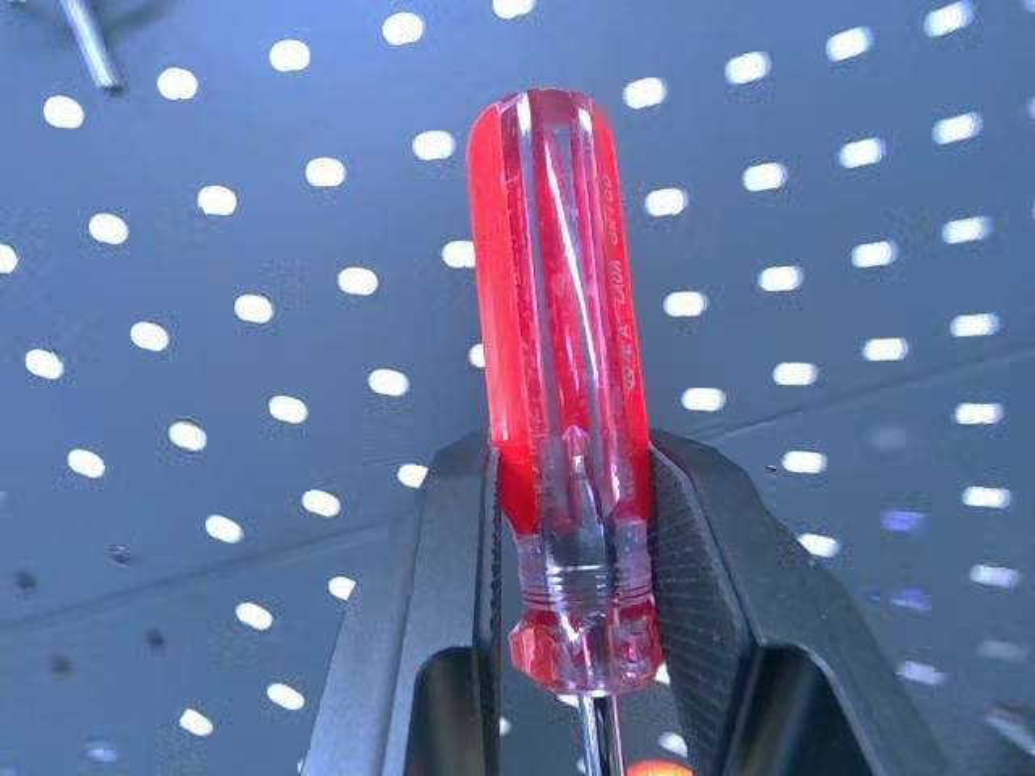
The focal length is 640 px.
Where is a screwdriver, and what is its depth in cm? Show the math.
Position in the image: (570, 432)
Edge pixels: (492, 440), (647, 426)
Span in pixels = √((647 - 492)² + (440 - 426)²) = 156 px
True span ≈ 2.2 cm
Distance from the camera = focal length × true span / span in pixels = 640 × 2.2 / 156 = 9.0 cm
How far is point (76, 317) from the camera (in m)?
0.135
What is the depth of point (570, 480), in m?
0.087
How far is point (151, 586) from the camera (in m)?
0.147
